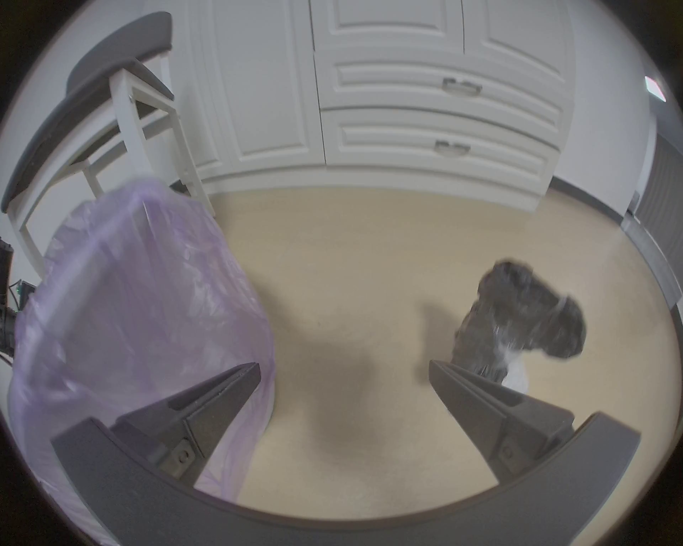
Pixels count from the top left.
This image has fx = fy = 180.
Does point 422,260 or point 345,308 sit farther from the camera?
Point 422,260
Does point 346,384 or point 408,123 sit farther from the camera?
Point 408,123
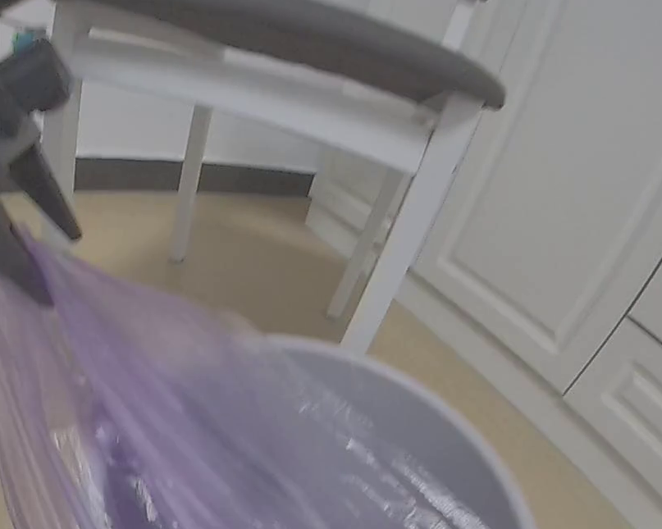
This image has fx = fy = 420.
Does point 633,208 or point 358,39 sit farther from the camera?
Point 633,208
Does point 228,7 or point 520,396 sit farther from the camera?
Point 520,396
